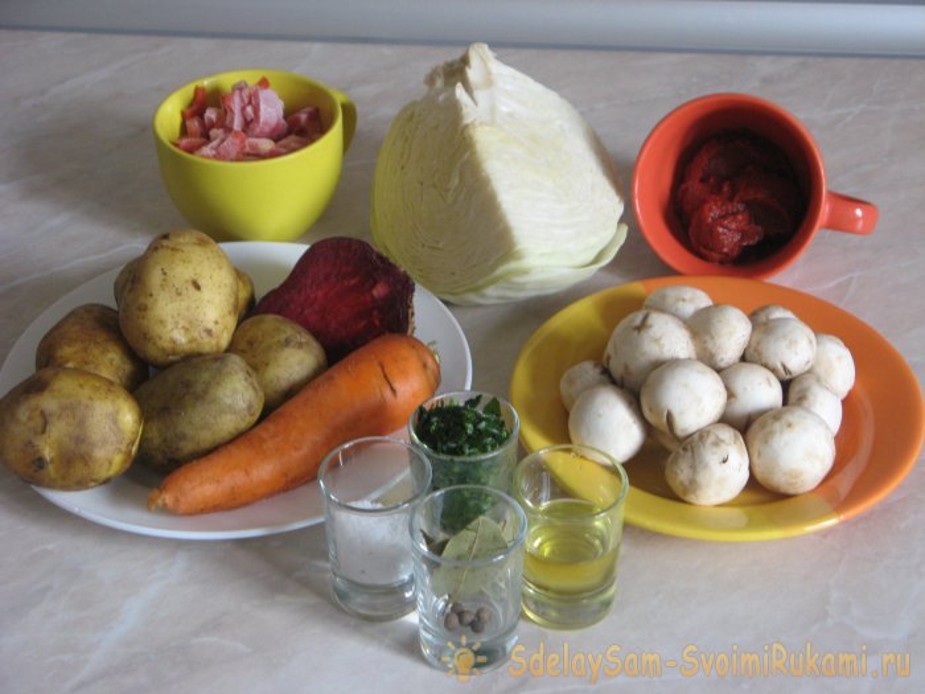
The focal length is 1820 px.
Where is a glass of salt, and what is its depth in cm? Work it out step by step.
Position in the image: (373, 524)
Edges: (371, 619), (373, 436)
Size in the image = sqrt((373 - 371)^2 + (619 - 436)^2) = 183 px
Physical size ≈ 7.8 cm
Distance = focal length * physical size / size in the image = 1820 * 7.8 / 183 = 77.6 cm
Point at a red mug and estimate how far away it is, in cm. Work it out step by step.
Position in the image: (690, 136)
Edges: (634, 168), (875, 208)
Size in the image = sqrt((875 - 634)^2 + (208 - 168)^2) = 244 px
Physical size ≈ 12.9 cm
Distance = focal length * physical size / size in the image = 1820 * 12.9 / 244 = 96.2 cm
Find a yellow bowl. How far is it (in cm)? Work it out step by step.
Position in the image: (255, 181)
Edges: (165, 184), (350, 139)
Size in the image = sqrt((350 - 165)^2 + (184 - 139)^2) = 190 px
Physical size ≈ 10.1 cm
Distance = focal length * physical size / size in the image = 1820 * 10.1 / 190 = 96.7 cm
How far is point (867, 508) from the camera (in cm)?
80.9
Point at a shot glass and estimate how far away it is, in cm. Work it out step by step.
Position in the image: (468, 578)
Edges: (464, 678), (468, 485)
Size in the image = sqrt((468 - 464)^2 + (678 - 485)^2) = 193 px
Physical size ≈ 7.9 cm
Distance = focal length * physical size / size in the image = 1820 * 7.9 / 193 = 74.5 cm
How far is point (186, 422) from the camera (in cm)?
81.1
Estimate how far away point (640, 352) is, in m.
0.836
